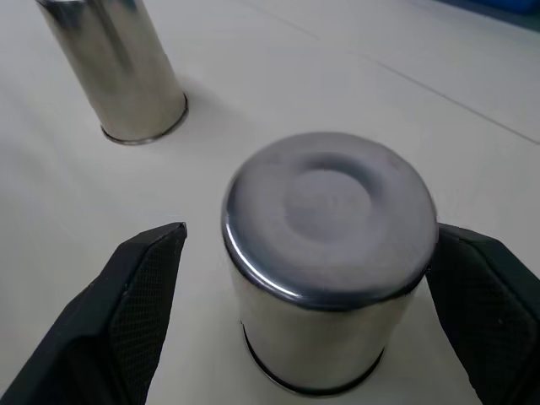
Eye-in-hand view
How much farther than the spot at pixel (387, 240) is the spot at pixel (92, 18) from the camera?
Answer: 3.5in
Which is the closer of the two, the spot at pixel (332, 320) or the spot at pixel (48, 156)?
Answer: the spot at pixel (332, 320)
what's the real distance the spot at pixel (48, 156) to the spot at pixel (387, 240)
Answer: 8.7in
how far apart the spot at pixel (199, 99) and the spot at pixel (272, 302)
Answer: 7.7in
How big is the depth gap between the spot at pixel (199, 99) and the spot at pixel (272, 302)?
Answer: 6.5in
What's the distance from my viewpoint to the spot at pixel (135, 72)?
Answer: 7.3in
